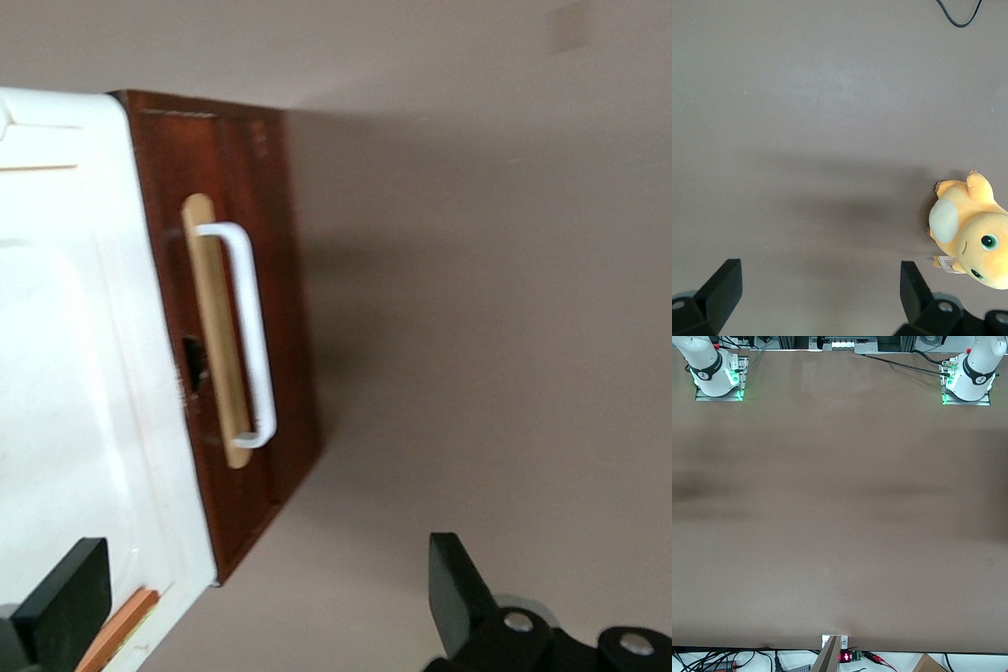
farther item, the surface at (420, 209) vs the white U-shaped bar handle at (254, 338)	The surface at (420, 209).
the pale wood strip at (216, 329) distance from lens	391 millimetres.
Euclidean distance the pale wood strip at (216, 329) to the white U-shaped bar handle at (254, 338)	29 millimetres.
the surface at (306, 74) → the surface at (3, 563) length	417 millimetres.
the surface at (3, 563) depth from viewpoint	245 millimetres.
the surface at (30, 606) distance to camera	110 millimetres.
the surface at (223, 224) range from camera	365 millimetres.
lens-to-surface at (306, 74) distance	463 millimetres.
